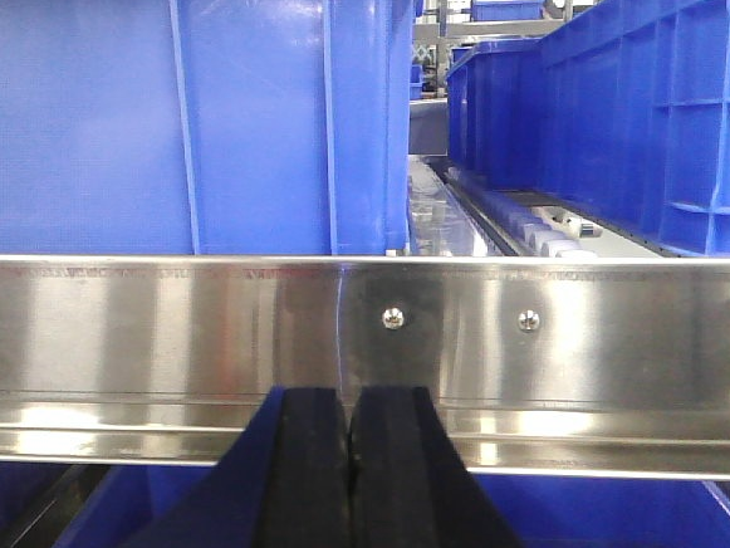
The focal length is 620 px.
Q1. Taking depth into account, what's the distance between the spot at (x=50, y=292) and the steel shelf rail at pixel (x=137, y=336)?
a. 4 cm
b. 13 cm
c. 2 cm
d. 7 cm
A1. a.

Q2. If I drew a straight line from the spot at (x=272, y=32) to the spot at (x=231, y=363), how long would it be?
a. 14 cm
b. 7 cm
A2. a.

Q3. Is the steel shelf rail at pixel (x=137, y=336) nearer than 50 cm to the camera or not?
a. Yes
b. No
A3. a.

Q4. Between the spot at (x=273, y=396) and the spot at (x=231, y=363), which is further from where the shot was taken?
a. the spot at (x=273, y=396)
b. the spot at (x=231, y=363)
A4. b.

Q5. If I'm looking through this camera, how far away is the spot at (x=272, y=32)?
a. 36 cm
b. 25 cm
A5. b.

Q6. Find the distance between the spot at (x=549, y=411) and the camera.
a. 27 cm
b. 19 cm
A6. a.

